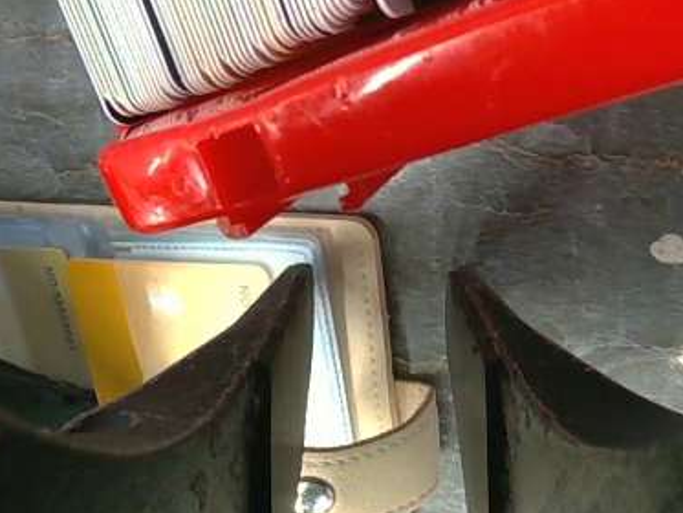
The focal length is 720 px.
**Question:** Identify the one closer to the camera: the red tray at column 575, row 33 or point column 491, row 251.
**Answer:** Pretty sure it's the red tray at column 575, row 33.

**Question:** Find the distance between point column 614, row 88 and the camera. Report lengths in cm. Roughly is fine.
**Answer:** About 5 centimetres.

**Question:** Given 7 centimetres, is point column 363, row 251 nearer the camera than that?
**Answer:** No

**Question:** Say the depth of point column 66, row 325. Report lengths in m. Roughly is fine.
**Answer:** Looks like 0.20 metres.

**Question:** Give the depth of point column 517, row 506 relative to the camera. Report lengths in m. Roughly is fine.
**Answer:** 0.08 metres.

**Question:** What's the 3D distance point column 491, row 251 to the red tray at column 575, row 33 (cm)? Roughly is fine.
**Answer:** Looks like 10 centimetres.

